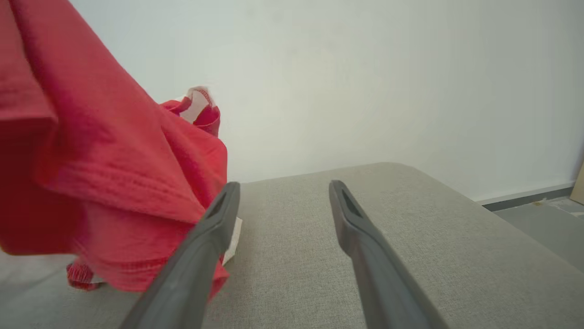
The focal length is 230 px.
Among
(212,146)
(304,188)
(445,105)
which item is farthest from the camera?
(445,105)

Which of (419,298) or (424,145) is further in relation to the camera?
(424,145)

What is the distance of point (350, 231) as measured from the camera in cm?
8.3

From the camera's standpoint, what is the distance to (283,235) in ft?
1.09

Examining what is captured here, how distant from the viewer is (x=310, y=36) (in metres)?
0.58

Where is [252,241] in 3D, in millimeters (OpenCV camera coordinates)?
(-58, 88, 328)

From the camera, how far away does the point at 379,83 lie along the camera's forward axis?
0.64m

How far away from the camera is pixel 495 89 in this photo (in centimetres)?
65.6

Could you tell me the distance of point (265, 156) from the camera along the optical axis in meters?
0.69

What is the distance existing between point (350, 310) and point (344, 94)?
22.54 inches

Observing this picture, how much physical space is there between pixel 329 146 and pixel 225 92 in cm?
34.0

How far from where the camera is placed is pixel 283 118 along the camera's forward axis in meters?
0.65

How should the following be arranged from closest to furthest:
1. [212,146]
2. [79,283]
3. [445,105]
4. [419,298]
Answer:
[419,298] → [212,146] → [79,283] → [445,105]

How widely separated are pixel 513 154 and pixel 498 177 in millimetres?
90

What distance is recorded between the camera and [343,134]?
26.82 inches

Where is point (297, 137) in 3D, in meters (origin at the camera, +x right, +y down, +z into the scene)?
(0.018, -0.133, 0.676)

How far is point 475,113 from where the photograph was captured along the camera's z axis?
0.68 m

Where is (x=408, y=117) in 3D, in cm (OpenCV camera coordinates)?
(35.5, -19.6, 67.4)

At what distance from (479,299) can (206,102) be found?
341mm

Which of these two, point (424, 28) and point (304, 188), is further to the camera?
point (424, 28)

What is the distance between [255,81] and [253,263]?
0.50 metres

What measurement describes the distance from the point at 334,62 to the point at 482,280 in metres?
0.58

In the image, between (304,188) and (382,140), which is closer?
(304,188)
